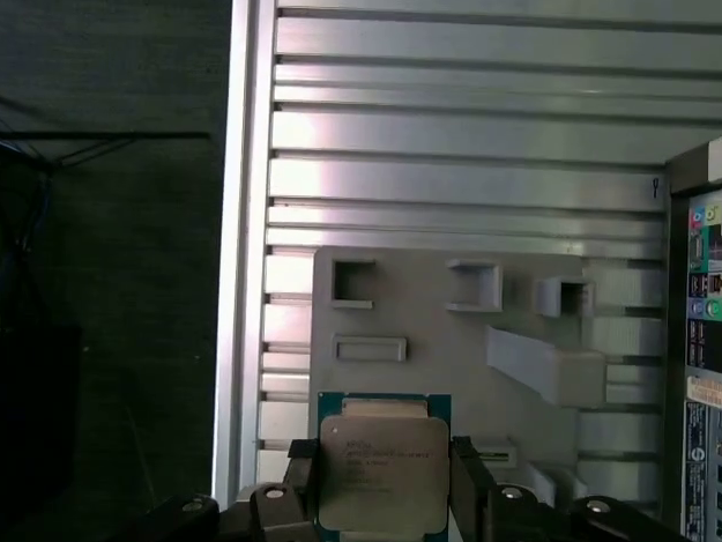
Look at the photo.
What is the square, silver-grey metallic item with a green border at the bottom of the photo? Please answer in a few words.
A computer processor (CPU).

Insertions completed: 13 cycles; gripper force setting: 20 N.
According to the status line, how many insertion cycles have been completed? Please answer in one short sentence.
A total of 13 insertion cycles have been completed.

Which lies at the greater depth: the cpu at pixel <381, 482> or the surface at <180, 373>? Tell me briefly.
I'd go with the surface at <180, 373>.

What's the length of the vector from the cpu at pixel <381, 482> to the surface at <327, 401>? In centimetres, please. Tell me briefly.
That's roughly 3.4 cm.

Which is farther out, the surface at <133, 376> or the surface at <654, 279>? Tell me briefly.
That would be the surface at <133, 376>.

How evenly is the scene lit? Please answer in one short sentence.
The lighting is uneven, with bright reflections on the metal surface and deep shadow on the left.

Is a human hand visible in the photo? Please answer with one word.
No

